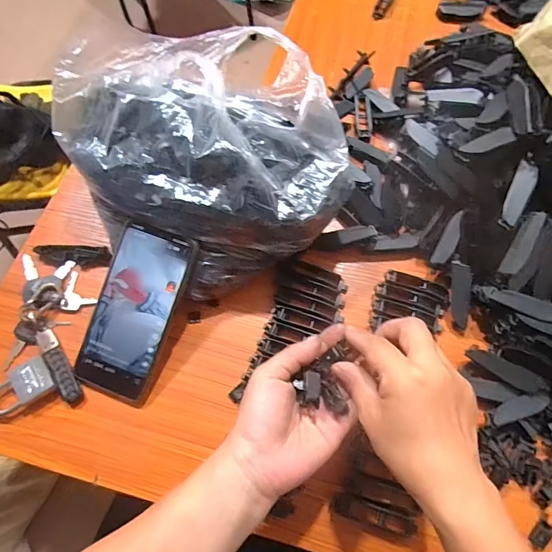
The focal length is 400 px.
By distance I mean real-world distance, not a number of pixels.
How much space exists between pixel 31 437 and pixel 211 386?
0.575 ft

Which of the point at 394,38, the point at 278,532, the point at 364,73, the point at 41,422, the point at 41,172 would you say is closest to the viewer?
the point at 278,532

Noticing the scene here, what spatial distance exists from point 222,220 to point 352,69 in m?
0.355

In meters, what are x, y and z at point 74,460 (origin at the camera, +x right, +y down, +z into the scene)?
(-0.185, 0.170, 0.364)

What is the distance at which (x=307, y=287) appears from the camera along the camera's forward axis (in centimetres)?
42.9

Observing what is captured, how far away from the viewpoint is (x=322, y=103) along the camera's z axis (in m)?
0.392

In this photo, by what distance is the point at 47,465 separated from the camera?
1.206 ft

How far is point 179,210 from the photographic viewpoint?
368mm

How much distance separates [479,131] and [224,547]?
0.409 m

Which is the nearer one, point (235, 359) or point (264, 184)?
point (264, 184)

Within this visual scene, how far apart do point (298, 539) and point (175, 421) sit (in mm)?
154

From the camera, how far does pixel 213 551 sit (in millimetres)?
257

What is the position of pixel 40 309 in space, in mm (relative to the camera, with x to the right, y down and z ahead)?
(-246, 35, 414)

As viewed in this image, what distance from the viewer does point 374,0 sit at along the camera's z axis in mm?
653

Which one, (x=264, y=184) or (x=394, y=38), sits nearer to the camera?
(x=264, y=184)

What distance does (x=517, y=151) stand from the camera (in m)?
0.389

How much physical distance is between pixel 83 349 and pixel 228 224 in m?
0.190

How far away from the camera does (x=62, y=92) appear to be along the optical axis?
38.3 centimetres

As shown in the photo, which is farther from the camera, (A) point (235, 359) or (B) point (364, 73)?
(B) point (364, 73)

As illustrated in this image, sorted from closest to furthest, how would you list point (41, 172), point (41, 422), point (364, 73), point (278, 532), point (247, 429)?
point (247, 429), point (278, 532), point (41, 422), point (364, 73), point (41, 172)

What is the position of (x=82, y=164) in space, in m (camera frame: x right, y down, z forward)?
(-0.193, -0.111, 0.394)

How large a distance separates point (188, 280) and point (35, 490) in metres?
0.701

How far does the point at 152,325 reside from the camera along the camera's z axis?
383mm
